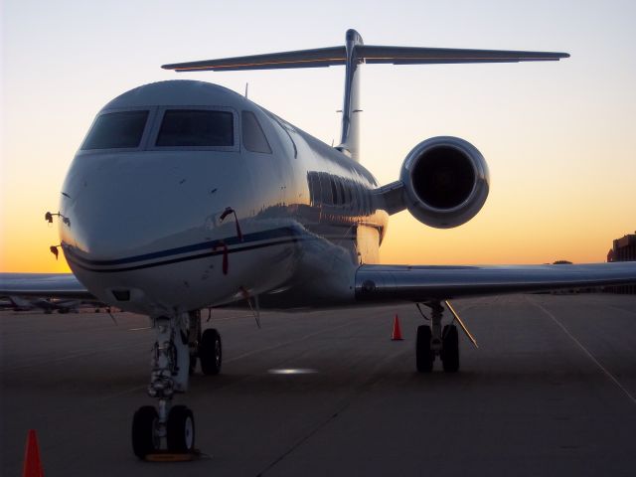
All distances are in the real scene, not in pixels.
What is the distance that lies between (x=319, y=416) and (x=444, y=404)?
5.28 feet

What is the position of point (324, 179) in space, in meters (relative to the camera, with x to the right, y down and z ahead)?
(0.09, -0.79, 14.25)

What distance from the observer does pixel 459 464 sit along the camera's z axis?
791 centimetres

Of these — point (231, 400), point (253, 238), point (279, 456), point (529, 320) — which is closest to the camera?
point (279, 456)

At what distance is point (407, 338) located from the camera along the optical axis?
23.9 m

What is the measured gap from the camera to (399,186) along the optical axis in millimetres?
18078

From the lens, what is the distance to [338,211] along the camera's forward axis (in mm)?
14898

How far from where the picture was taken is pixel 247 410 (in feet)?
36.3

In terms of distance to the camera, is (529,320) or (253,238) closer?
(253,238)

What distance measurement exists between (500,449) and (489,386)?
4.81 metres

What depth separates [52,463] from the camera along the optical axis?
8.20m

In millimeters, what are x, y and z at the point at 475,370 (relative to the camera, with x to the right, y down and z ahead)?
(2323, 1942, 15641)

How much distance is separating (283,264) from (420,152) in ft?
18.0

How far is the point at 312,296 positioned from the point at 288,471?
576 cm

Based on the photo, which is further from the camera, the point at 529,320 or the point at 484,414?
the point at 529,320

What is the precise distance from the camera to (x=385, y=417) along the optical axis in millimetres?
10445

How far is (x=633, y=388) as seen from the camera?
42.2 feet

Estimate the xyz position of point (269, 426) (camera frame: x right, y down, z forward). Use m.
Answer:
(-0.45, 1.76, 9.92)

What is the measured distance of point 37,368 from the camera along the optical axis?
16.7m

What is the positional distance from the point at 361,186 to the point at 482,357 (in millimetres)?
3586

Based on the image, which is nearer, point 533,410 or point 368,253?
point 533,410

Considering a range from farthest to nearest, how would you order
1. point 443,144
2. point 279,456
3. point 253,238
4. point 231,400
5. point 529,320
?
point 529,320
point 443,144
point 231,400
point 253,238
point 279,456

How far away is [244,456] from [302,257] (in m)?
4.17
